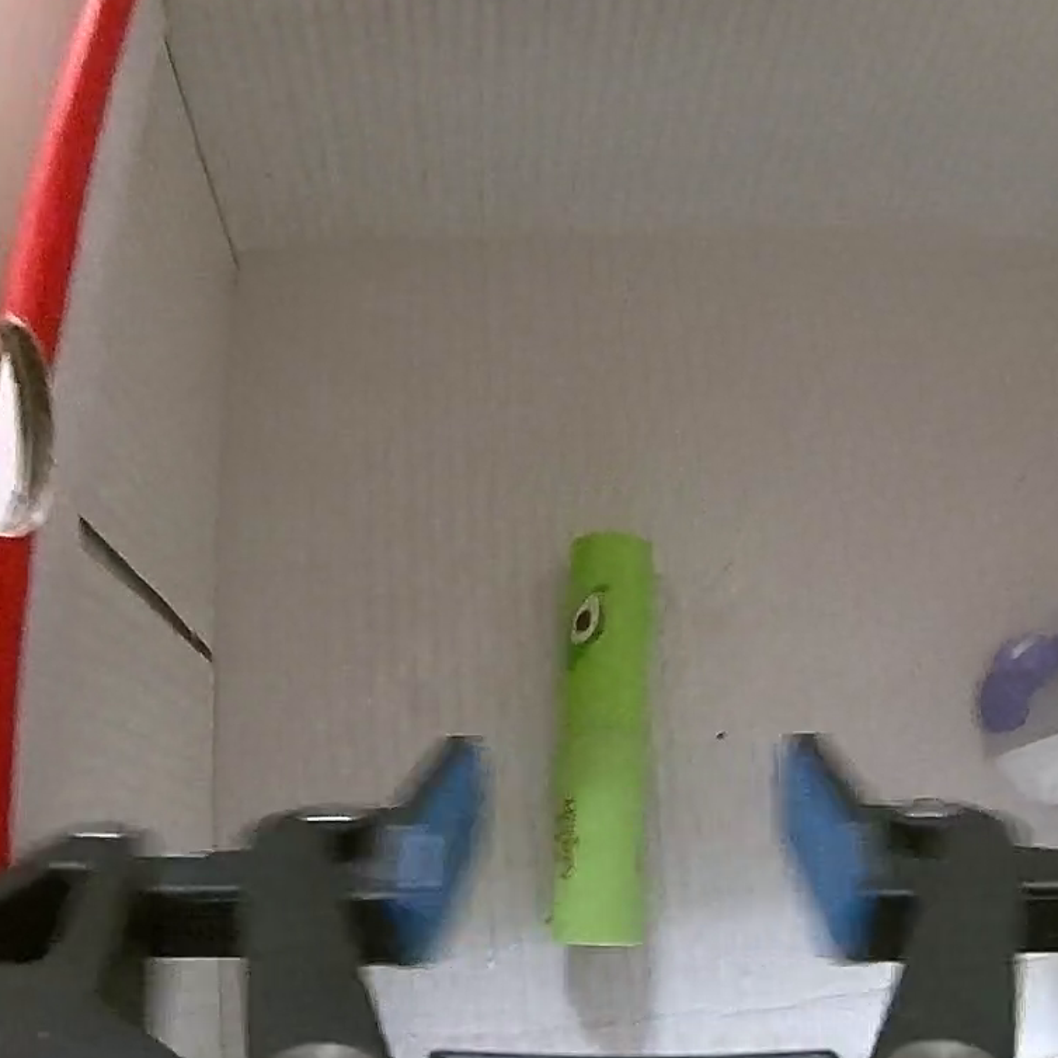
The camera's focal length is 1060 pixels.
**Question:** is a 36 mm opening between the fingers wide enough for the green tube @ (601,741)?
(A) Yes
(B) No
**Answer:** (A)

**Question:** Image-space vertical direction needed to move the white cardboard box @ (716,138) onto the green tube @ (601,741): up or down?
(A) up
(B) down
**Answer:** (B)

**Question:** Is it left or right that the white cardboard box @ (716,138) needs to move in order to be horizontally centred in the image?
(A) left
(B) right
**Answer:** (A)

